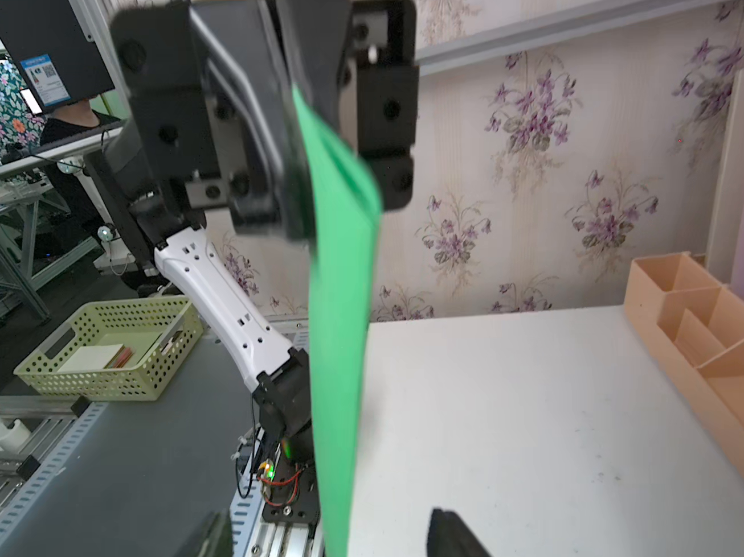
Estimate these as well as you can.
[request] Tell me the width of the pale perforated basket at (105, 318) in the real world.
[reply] 31.3 cm
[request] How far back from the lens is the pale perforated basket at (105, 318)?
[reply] 87.4 cm
